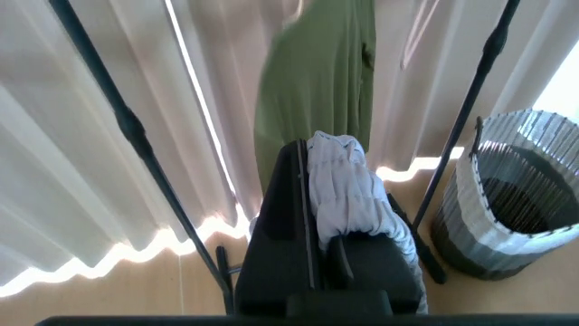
pixel (98, 113) depth estimate (mm): 734
far object pixel (78, 260) vs pixel (394, 67): pixel (78, 260)
pixel (58, 111) camera distance (mm): 725
